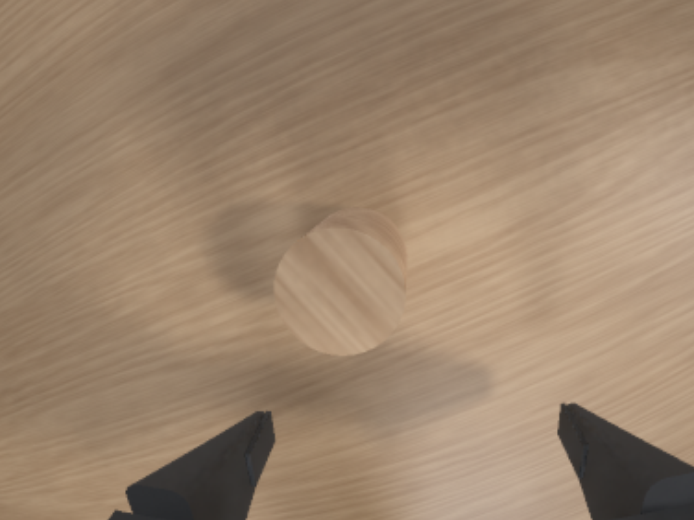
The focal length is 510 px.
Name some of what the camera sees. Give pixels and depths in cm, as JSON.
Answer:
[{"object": "cylinder", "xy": [344, 283], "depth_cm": 12.5}]

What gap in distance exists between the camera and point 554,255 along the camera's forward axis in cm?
16.0

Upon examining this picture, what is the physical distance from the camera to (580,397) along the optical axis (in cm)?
16.9

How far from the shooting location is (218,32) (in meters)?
0.158

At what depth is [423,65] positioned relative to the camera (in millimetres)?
152

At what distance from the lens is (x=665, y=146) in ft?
0.482

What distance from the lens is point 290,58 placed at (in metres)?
0.157

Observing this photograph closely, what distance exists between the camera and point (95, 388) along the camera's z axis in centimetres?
19.4
